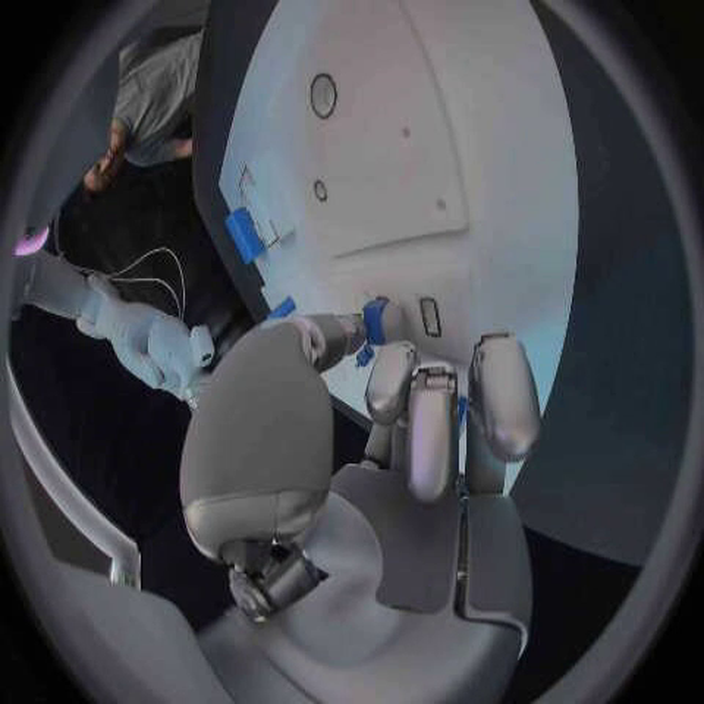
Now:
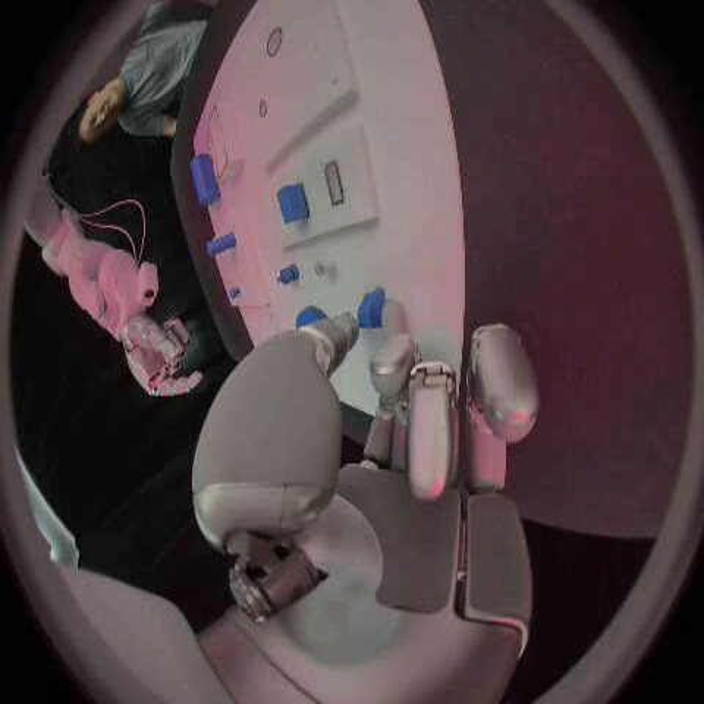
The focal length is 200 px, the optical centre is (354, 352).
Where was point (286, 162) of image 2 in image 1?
[361, 261]
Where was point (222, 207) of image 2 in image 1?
[271, 264]
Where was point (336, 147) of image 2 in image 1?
[437, 285]
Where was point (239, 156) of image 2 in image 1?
[290, 227]
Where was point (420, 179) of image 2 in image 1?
[525, 347]
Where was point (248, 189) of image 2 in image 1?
[307, 265]
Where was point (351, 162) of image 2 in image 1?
[455, 309]
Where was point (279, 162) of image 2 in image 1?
[351, 257]
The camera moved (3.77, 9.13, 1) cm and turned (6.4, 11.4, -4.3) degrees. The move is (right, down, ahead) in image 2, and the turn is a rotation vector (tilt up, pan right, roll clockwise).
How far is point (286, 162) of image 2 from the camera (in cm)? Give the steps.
Same point in image 1: (361, 261)
Lens distortion: too large to triangulate
Estimated depth ≈ 13.4 cm
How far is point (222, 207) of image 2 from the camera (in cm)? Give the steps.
Same point in image 1: (271, 264)
Lens distortion: too large to triangulate
Estimated depth ≈ 22.6 cm
